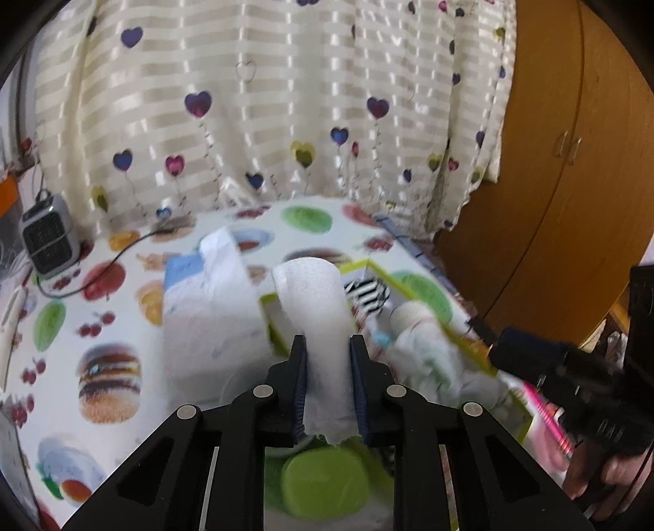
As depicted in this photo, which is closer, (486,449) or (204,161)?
(486,449)

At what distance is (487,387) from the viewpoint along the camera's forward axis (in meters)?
0.171

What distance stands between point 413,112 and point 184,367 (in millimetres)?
797

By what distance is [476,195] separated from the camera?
2.690 feet

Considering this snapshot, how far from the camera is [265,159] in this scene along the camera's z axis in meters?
0.539

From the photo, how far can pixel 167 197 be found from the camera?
0.454m

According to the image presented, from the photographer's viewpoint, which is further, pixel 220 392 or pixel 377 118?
pixel 377 118

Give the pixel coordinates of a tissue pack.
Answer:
(204,310)

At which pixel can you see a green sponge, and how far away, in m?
(324,486), 0.107 m

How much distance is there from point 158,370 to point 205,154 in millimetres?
479

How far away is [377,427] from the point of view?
2.58 inches

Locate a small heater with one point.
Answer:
(48, 236)

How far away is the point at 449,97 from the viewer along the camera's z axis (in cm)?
58.5

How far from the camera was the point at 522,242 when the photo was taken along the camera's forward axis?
2.277ft

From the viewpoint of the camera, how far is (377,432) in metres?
0.064

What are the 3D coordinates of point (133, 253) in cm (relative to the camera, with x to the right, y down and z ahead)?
(-31.8, -4.0, 32.5)

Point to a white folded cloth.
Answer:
(317, 302)

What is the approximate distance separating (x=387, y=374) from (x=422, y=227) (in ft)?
3.137

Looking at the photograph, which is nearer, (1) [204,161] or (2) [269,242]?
(2) [269,242]

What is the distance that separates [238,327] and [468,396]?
0.190 metres

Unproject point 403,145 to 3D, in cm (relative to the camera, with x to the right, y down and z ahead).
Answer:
(23.3, -40.1, 66.3)
